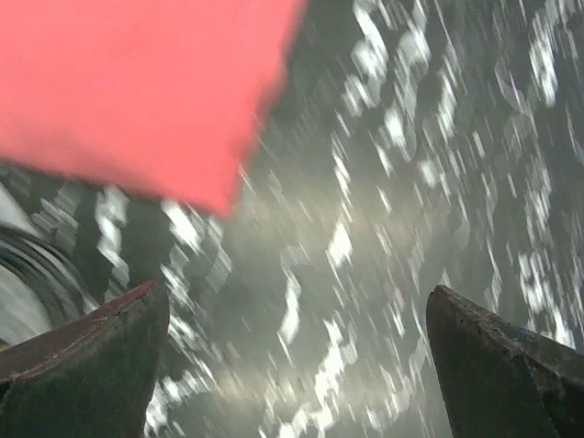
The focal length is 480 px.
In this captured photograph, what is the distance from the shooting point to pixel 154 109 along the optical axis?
0.334 metres

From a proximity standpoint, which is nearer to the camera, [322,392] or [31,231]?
[31,231]

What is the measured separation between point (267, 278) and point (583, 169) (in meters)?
0.315

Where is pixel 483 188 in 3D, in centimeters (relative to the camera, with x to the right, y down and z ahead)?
(17.0, -2.7, 41.8)

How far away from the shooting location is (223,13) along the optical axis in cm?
34.2

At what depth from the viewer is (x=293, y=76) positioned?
390mm

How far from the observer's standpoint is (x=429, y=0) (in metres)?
0.417

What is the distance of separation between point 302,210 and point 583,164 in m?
0.276

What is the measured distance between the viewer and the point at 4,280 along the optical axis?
0.297 metres

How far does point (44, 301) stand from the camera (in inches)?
11.90

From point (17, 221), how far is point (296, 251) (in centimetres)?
19.8

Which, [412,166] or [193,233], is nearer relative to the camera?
[193,233]

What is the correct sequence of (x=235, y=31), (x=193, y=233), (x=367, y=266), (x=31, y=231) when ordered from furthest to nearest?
(x=367, y=266)
(x=193, y=233)
(x=235, y=31)
(x=31, y=231)

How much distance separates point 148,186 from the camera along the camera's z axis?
1.121ft

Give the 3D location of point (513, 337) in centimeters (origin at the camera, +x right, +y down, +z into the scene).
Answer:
(4.6, 2.5, 9.7)

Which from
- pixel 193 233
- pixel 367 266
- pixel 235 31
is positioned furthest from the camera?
pixel 367 266

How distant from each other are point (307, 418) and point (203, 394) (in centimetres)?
8.6

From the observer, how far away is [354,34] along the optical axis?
40.2 cm

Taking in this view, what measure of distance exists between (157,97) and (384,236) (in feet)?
0.683

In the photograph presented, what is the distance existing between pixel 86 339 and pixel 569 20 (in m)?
0.509

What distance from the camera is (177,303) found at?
14.29 inches

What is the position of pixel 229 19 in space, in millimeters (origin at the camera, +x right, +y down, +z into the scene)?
(-44, -142, 342)
